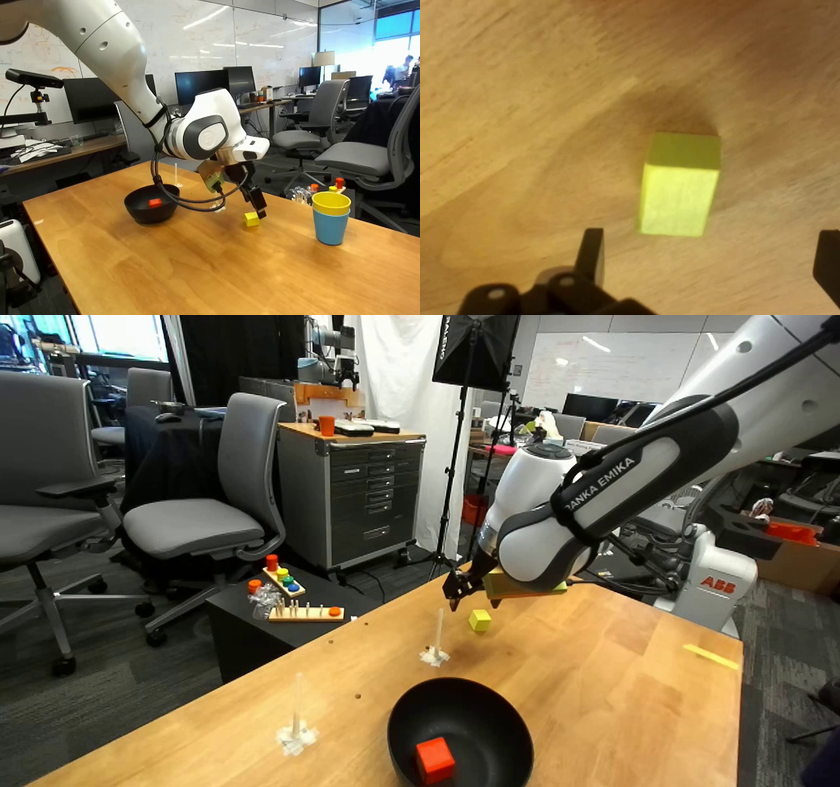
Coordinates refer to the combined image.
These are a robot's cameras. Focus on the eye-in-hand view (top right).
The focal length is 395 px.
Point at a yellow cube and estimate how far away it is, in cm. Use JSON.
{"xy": [678, 186], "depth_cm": 15.3}
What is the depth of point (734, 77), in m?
0.156
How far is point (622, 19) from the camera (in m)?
0.142
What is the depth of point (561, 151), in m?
0.175
